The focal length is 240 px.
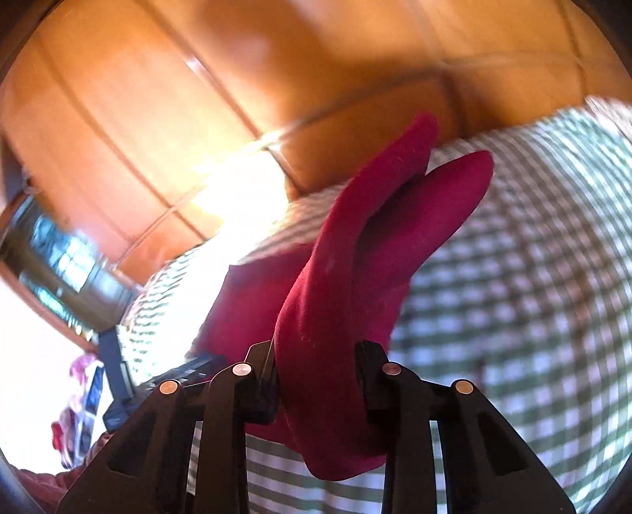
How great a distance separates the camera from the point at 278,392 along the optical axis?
0.082 m

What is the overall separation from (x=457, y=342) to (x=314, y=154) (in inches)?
17.97

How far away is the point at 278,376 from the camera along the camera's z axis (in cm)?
8.5

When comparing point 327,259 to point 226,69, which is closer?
point 327,259

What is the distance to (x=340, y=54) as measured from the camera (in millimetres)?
323

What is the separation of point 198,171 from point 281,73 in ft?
1.097

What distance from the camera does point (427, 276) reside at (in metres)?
0.243

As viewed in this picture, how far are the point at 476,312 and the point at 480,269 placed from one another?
0.050 metres

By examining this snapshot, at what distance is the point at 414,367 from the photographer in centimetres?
19.5

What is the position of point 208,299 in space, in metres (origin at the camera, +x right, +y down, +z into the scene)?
(-0.221, 0.071, 0.461)

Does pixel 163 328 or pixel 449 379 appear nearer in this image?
pixel 449 379

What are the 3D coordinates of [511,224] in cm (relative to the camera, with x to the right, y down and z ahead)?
(23.1, -4.7, 22.0)

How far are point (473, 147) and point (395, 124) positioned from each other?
16.1 centimetres

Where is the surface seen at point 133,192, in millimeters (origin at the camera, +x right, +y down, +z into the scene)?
(-611, -240, 620)

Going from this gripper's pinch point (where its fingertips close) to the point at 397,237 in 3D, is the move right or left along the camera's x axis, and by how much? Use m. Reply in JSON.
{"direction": "right", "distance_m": 0.036}

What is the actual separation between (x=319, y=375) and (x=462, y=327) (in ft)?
0.580

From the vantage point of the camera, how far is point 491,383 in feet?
0.486

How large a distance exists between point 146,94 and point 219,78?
214 mm

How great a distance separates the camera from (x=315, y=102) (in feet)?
1.338

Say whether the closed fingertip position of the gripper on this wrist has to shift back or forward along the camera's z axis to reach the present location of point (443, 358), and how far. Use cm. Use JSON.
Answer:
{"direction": "forward", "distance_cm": 5.6}

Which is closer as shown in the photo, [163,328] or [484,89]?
[484,89]

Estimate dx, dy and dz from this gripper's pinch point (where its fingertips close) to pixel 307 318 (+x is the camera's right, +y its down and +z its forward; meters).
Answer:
(-0.005, -0.017, -0.044)

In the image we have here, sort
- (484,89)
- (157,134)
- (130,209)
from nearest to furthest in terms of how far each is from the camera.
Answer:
(484,89) → (157,134) → (130,209)

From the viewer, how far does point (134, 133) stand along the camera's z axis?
455 millimetres

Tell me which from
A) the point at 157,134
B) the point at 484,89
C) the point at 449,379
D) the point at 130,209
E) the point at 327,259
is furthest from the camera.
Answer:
the point at 130,209

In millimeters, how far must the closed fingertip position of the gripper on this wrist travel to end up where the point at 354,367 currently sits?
52

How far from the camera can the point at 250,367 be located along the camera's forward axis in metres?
0.081
